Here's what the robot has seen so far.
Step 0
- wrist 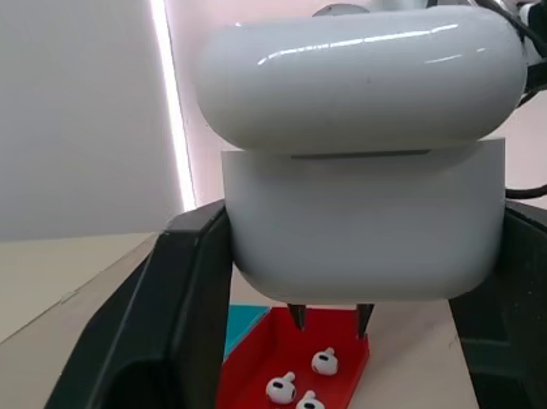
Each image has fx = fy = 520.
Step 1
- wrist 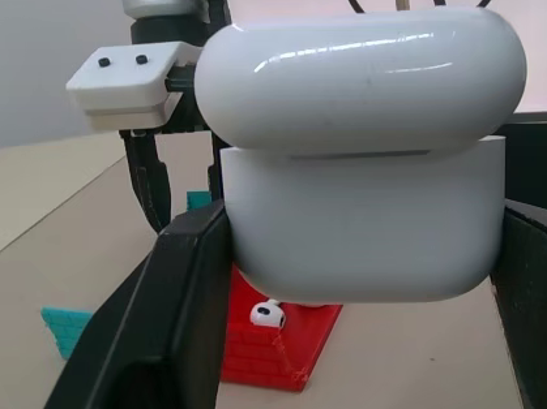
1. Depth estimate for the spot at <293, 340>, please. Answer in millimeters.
235 millimetres
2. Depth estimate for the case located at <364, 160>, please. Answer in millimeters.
84 millimetres
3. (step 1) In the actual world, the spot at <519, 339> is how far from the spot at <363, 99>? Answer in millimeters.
47 millimetres
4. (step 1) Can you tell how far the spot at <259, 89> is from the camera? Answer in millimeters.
73 millimetres
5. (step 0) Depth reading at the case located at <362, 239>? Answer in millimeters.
87 millimetres
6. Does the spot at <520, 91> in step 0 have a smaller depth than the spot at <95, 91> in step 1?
yes
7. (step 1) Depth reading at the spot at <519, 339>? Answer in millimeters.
82 millimetres
